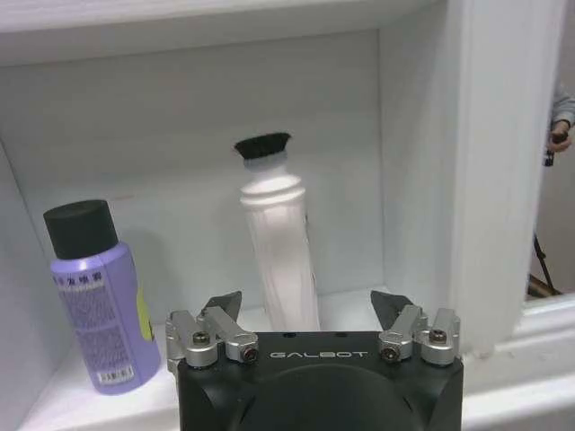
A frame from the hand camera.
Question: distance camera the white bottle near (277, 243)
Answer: I'd estimate 8.2 inches.

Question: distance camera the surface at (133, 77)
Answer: I'd estimate 9.3 inches.

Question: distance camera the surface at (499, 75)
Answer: I'd estimate 6.3 inches.

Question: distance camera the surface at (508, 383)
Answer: I'd estimate 8.8 inches.

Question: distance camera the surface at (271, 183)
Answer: I'd estimate 7.9 inches.

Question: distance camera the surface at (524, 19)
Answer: I'd estimate 6.1 inches.

